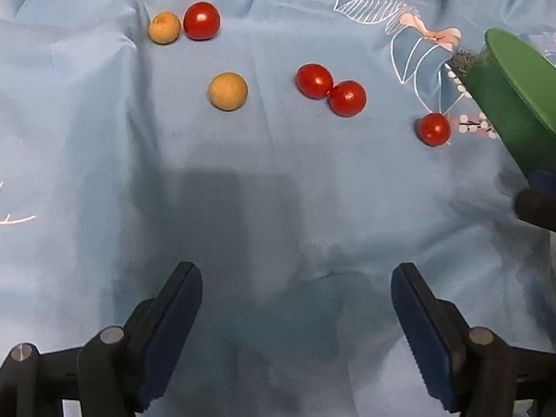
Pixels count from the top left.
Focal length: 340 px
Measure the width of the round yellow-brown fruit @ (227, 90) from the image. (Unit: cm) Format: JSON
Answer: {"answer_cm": 2.7}
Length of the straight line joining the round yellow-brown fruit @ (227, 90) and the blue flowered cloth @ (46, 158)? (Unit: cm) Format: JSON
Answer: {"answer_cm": 12.6}
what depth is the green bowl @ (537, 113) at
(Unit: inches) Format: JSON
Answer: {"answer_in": 8.8}
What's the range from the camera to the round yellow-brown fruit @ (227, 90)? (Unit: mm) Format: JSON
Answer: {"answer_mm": 214}
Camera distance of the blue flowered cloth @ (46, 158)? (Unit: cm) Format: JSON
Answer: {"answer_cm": 16.2}
